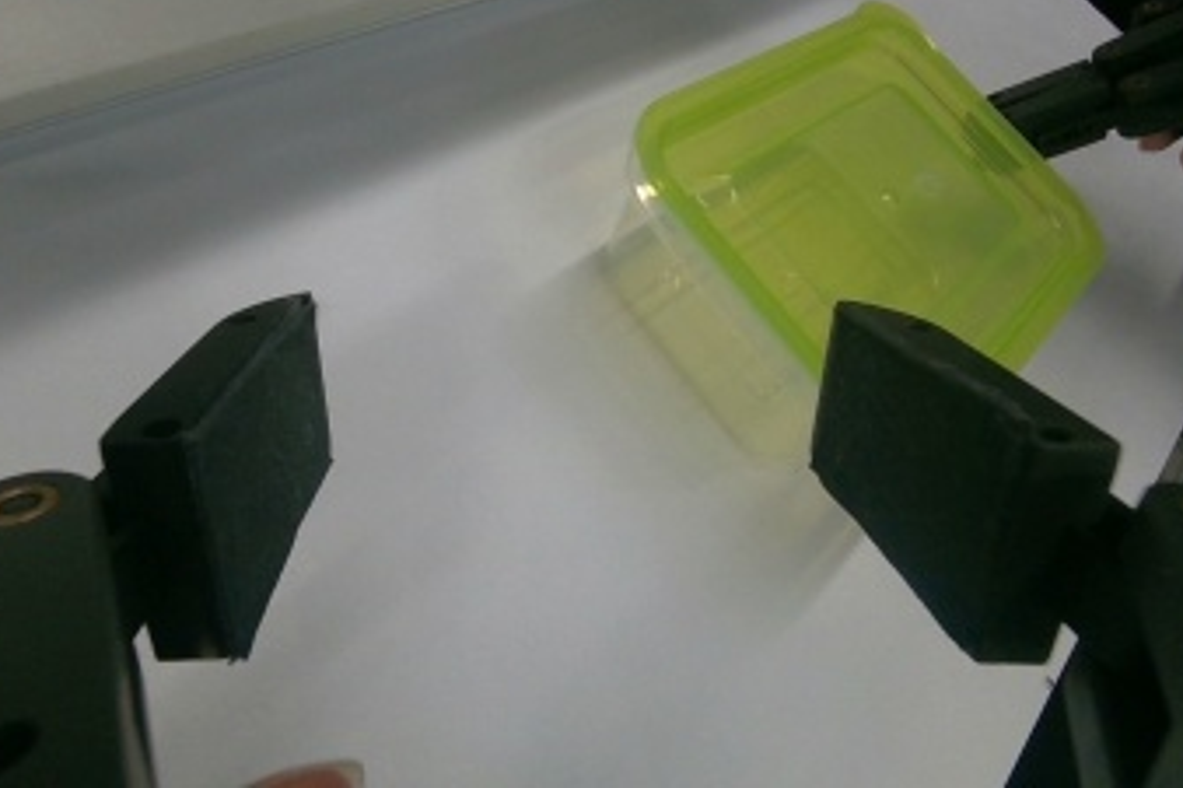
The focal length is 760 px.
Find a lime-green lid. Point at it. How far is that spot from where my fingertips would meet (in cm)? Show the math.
Where the fingertips would meet: at (586, 418), depth ≈ 11.4 cm
Lime-green lid: at (866, 173), depth ≈ 23.1 cm
Forward = object depth − fingertip depth = 23.1 − 11.4 = 11.7 cm
Right of the fingertips ≈ 9.5 cm
Down from the fingertips ≈ -6.7 cm
Distance = √(forward² + right² + down²) = √(11.7² + 9.5² + (-6.7)²) = 16.5 cm
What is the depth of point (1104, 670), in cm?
6.6
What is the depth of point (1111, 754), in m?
0.062
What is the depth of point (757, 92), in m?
0.211
